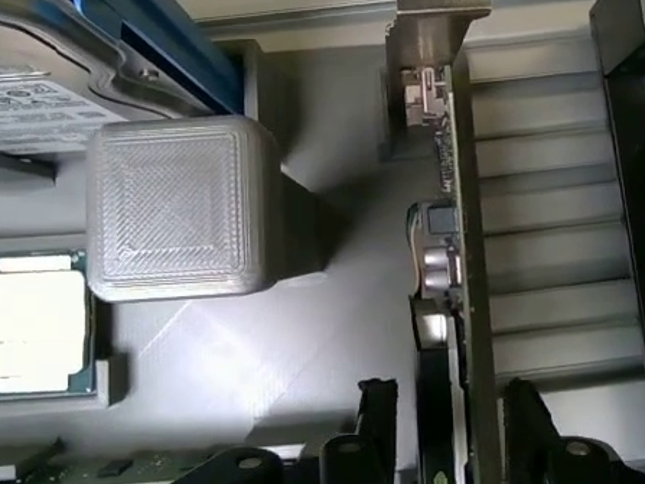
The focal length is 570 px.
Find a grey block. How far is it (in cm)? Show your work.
Pixel: (181, 207)
Edges: (87, 213), (284, 202)
Apparent size = √((284 - 87)² + (213 - 202)²) = 197 px
Physical size ≈ 3.0 cm
Distance from the camera = focal length × physical size / apparent size = 570 × 3.0 / 197 = 8.7 cm
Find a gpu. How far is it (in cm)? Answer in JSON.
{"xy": [452, 221], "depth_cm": 15.3}
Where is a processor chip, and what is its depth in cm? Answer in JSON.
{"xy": [28, 322], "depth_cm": 20.6}
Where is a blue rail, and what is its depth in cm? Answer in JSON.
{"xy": [153, 7], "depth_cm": 13.2}
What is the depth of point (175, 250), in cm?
8.6
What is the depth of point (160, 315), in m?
0.22
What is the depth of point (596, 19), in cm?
22.7
